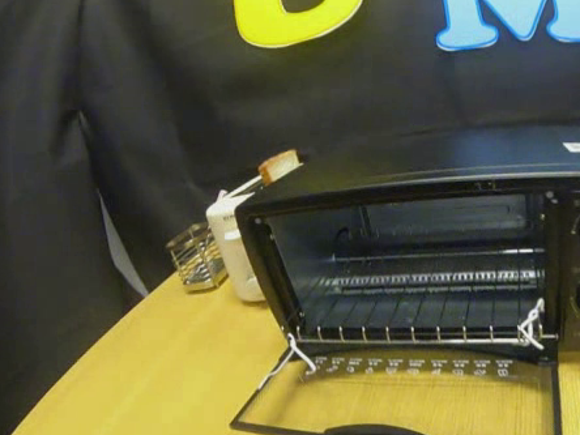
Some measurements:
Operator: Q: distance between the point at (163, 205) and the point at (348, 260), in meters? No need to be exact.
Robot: 0.70 meters
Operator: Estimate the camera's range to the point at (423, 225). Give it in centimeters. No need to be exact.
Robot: 57 centimeters
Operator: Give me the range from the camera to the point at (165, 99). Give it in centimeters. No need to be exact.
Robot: 101 centimeters
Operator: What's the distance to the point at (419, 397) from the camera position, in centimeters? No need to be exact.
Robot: 32 centimeters
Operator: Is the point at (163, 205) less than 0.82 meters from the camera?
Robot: No
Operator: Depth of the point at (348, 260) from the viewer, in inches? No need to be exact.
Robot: 21 inches
